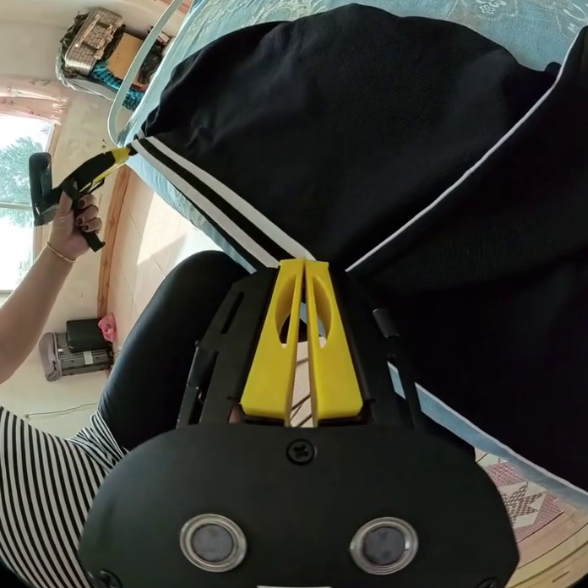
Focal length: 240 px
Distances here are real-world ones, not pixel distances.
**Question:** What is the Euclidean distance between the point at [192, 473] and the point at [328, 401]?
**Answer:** roughly 41 millimeters

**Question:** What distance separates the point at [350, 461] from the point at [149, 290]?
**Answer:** roughly 2311 millimeters

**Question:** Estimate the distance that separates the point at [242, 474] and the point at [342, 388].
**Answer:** roughly 37 millimeters

